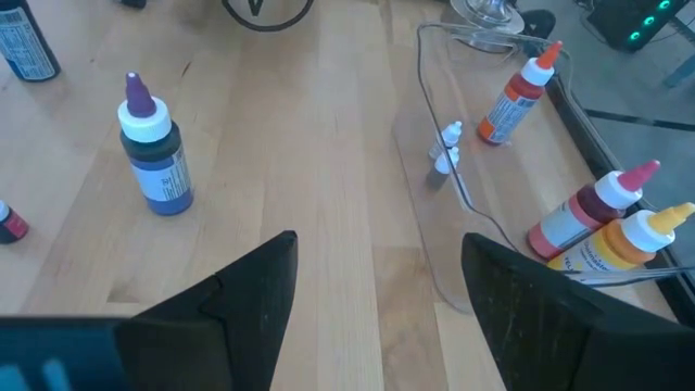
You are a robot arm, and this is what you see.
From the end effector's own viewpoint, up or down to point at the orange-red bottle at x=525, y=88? Up.
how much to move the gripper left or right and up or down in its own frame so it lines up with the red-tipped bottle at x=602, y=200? Right 0.183 m and down 0.041 m.
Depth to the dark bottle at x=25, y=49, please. 0.295 m.
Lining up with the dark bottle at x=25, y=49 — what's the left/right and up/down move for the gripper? Left 0.282 m and up 0.067 m.
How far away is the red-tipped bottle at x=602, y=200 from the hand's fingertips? 0.240 m.
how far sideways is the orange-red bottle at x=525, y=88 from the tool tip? Right 0.158 m.
